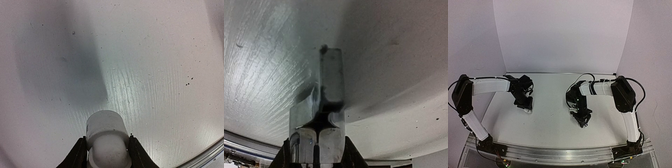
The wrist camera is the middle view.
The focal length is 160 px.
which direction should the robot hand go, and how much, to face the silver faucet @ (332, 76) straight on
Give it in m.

0.003 m to the right and 0.057 m up

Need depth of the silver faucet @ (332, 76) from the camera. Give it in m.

around 0.058 m

